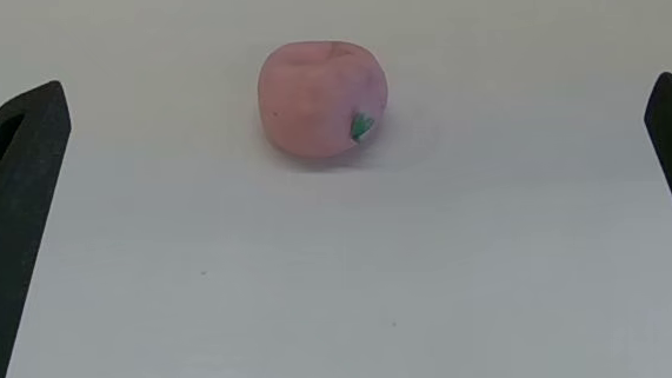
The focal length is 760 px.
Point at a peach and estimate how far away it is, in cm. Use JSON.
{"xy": [324, 90], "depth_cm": 36.2}
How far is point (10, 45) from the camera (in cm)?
46.8
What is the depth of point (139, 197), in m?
0.38
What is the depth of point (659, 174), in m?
0.38
